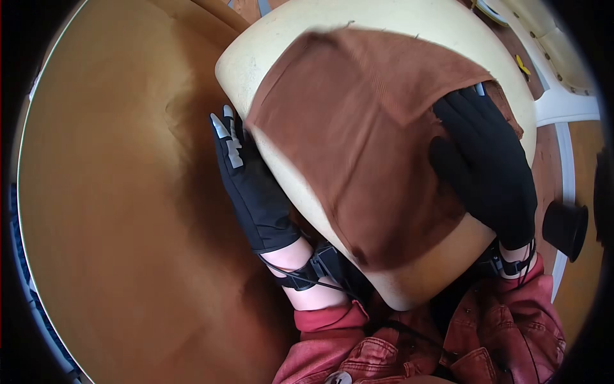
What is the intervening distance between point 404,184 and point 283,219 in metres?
0.151

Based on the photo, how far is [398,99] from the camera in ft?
0.556

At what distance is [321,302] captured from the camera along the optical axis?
0.896 feet

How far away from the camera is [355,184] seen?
20.2 cm

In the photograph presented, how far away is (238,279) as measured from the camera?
0.862 ft

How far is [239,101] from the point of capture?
24.4 centimetres

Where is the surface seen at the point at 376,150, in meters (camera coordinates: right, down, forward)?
(0.068, -0.046, 0.192)

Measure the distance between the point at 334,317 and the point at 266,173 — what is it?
238 millimetres

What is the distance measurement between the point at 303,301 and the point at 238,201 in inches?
7.09

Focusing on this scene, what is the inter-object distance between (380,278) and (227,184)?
22.1 centimetres

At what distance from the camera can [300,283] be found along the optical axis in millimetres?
259

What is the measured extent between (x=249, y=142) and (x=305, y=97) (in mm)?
115

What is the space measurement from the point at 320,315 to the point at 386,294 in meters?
0.106

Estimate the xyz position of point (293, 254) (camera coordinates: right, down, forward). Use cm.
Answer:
(-2.3, 8.1, 26.0)

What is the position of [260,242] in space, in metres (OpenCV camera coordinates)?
(-0.063, 0.060, 0.238)

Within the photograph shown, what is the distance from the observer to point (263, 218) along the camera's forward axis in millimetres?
228

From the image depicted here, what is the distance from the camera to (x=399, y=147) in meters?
0.182

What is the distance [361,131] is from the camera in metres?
0.174
